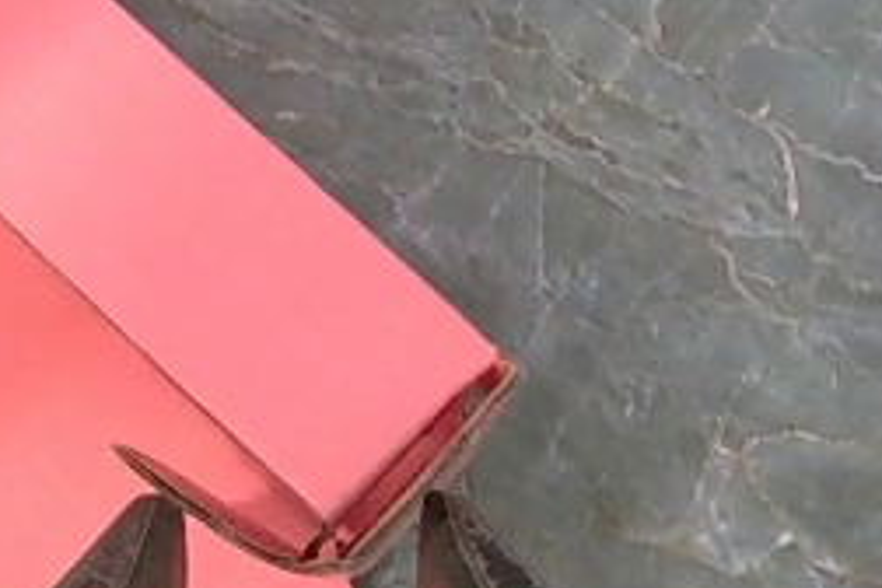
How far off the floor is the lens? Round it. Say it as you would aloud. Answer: Eight inches.
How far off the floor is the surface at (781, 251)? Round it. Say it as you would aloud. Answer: Zero inches.
